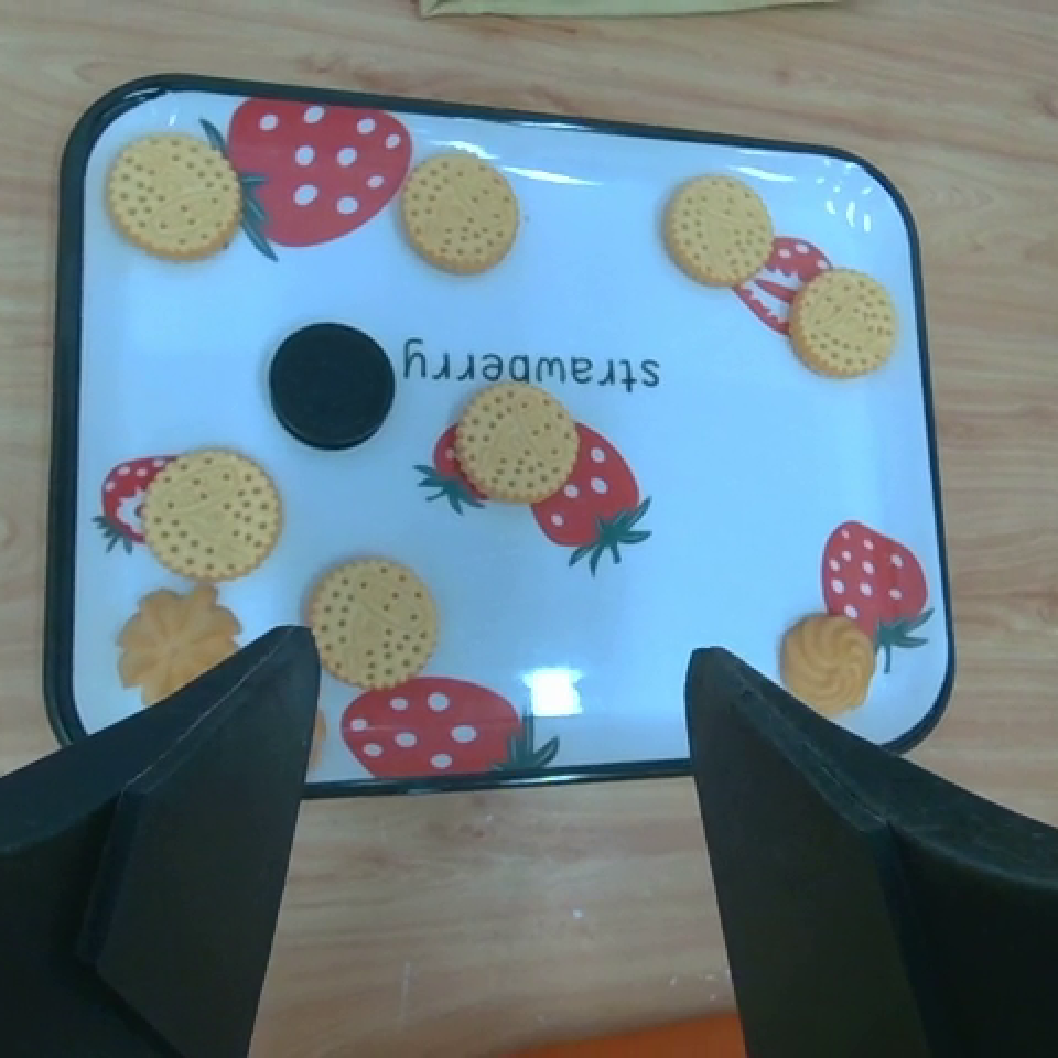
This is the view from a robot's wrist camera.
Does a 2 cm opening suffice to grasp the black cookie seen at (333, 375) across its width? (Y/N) N
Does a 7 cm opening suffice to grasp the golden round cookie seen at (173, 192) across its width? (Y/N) Y
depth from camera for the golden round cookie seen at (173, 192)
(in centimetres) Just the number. 35
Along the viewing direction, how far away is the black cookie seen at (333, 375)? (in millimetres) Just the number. 362
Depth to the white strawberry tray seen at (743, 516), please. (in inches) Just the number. 16
